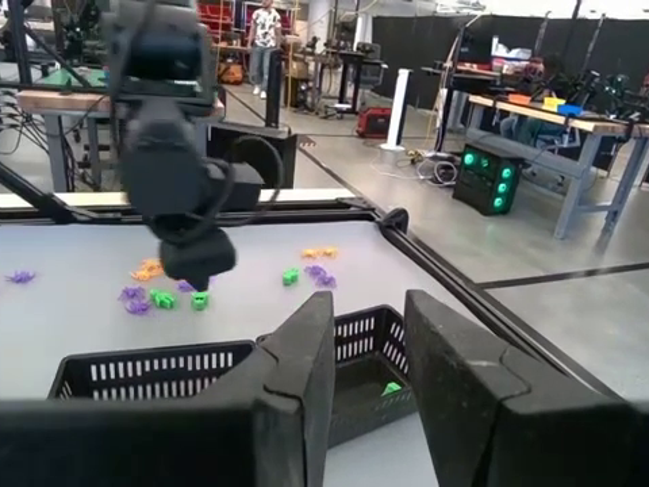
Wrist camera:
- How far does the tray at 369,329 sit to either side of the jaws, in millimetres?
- 36 millimetres to the right
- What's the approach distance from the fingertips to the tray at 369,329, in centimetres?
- 31.2 centimetres
